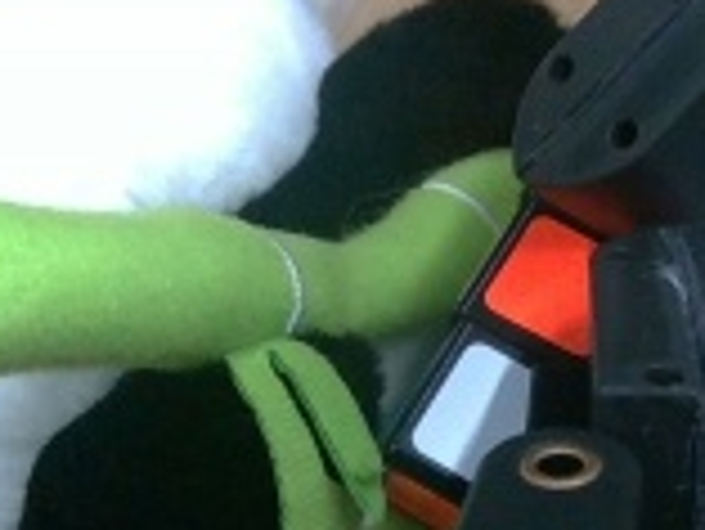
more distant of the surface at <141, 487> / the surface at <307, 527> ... the surface at <141, 487>
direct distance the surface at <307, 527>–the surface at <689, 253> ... 5.1cm
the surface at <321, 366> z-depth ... 12.0cm
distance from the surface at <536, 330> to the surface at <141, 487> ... 6.2cm
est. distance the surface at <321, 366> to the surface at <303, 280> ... 1.1cm
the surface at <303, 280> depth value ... 12.5cm
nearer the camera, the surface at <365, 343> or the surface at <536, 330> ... the surface at <536, 330>
